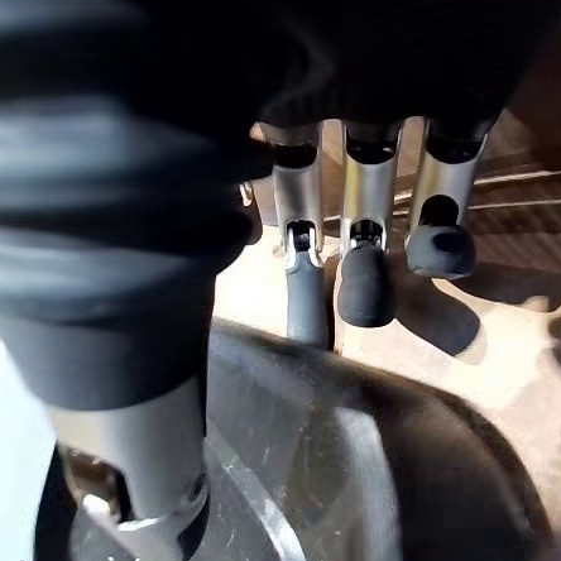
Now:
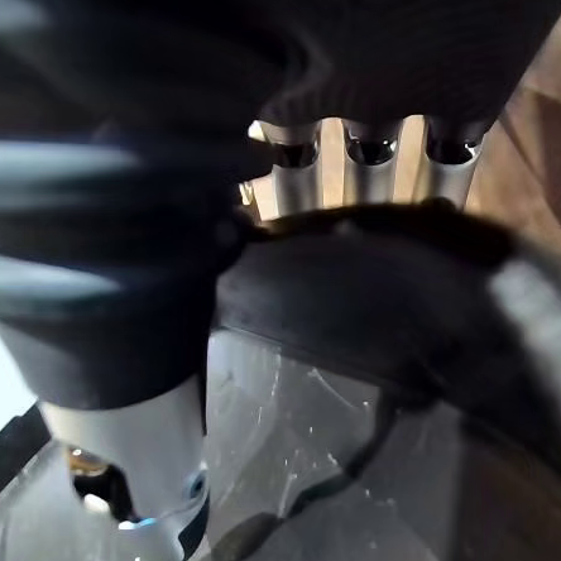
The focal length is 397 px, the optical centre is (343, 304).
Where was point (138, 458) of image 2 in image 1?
on the gripper
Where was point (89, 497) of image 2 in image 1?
on the gripper
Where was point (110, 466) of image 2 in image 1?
on the gripper
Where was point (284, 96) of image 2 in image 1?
on the gripper
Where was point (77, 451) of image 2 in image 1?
on the gripper
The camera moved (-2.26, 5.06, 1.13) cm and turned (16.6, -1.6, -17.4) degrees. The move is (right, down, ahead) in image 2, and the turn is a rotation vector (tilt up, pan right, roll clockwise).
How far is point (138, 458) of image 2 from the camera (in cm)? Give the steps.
Match in image 1: it moves with the camera, so can't triangulate
Estimated depth ≈ 9.4 cm
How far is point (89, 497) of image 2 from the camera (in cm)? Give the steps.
Match in image 1: it moves with the camera, so can't triangulate
Estimated depth ≈ 10.0 cm
